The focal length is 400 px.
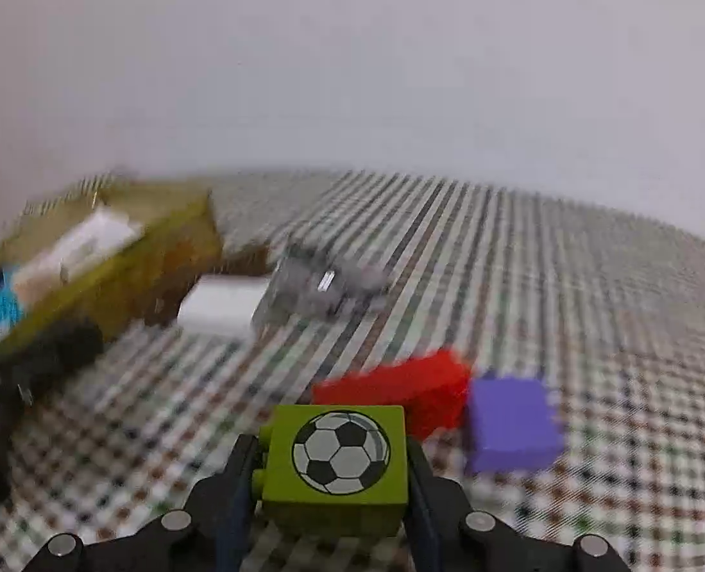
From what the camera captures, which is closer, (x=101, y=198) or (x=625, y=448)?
(x=625, y=448)

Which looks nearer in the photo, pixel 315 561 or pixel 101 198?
pixel 315 561

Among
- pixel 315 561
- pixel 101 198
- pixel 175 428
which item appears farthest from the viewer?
pixel 101 198

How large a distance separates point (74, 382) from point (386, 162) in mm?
424

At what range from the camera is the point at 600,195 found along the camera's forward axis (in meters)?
0.410

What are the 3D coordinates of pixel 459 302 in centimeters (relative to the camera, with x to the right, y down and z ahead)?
(7.2, 1.0, 25.8)

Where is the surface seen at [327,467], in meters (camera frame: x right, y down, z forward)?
(-0.006, 0.049, 0.098)

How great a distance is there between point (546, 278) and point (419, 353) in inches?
5.39

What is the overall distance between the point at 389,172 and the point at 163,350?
35.2 centimetres

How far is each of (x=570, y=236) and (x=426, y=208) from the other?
14.8 cm

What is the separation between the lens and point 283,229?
0.354 m

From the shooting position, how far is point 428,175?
0.470 m

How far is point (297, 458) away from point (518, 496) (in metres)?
0.109

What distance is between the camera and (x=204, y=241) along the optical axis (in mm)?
296

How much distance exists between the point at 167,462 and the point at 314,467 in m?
0.107

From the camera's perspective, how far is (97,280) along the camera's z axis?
20.7 cm

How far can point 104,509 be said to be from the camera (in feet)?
0.445

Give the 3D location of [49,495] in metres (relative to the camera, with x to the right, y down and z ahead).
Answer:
(-0.156, 0.103, 0.136)

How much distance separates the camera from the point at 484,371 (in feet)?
0.677

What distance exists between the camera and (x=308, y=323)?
0.801 ft

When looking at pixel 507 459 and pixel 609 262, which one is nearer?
pixel 507 459

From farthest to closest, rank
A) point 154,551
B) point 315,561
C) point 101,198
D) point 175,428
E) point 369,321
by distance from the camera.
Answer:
point 101,198
point 369,321
point 175,428
point 315,561
point 154,551

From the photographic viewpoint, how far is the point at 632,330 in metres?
0.231
